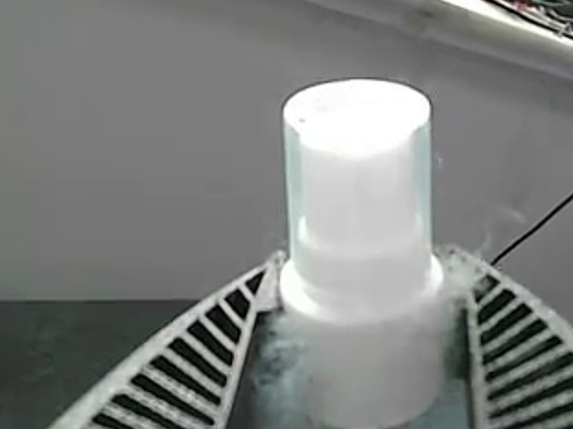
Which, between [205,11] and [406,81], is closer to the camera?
[205,11]

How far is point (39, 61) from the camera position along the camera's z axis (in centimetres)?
44.9

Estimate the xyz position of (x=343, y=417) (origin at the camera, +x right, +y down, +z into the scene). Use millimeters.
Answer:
(8, 29, 120)

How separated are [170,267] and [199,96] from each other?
13.1 cm

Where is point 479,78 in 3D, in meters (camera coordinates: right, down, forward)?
(0.145, -0.102, 0.612)

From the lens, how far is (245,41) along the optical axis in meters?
0.500

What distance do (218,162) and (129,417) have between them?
449 millimetres

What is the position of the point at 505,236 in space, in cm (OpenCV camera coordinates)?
(19.9, 2.0, 74.5)

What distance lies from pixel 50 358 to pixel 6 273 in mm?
61

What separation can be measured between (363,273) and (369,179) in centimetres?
1.4

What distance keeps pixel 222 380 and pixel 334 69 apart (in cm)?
45.3

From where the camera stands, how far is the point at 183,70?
1.614 ft

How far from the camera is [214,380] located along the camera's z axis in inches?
4.20

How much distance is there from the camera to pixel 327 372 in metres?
0.117

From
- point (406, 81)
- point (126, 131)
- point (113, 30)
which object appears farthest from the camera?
point (406, 81)

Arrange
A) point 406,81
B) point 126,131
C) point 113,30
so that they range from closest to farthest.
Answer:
1. point 113,30
2. point 126,131
3. point 406,81

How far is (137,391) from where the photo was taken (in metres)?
0.104

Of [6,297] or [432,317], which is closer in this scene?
[432,317]

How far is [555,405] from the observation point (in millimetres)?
95

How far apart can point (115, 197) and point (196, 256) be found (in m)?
0.084

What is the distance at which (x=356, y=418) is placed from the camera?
0.120 m

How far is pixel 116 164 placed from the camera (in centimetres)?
51.0
